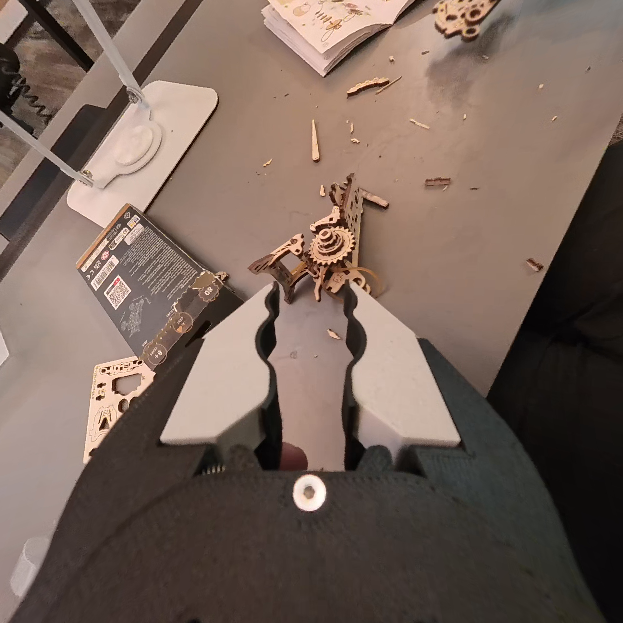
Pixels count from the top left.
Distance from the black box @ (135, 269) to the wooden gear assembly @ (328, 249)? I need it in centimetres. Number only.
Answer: 19.9
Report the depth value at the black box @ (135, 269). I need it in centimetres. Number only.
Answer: 25.5
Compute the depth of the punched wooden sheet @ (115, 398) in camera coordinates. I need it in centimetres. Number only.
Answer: 24.8
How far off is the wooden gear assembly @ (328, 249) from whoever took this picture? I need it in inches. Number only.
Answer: 7.1
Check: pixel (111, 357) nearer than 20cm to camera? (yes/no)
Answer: no
